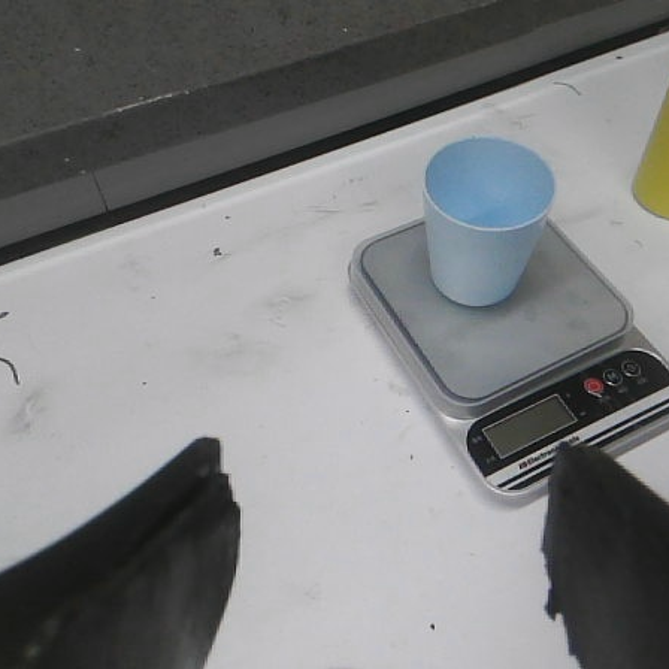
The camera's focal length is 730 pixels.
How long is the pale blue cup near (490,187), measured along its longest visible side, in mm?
99 millimeters.

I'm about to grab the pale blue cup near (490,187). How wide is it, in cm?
6.7 centimeters.

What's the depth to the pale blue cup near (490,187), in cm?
44.1 centimeters.

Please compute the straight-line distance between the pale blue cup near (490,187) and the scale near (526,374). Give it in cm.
11.4 centimeters.

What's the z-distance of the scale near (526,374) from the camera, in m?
0.434 meters.

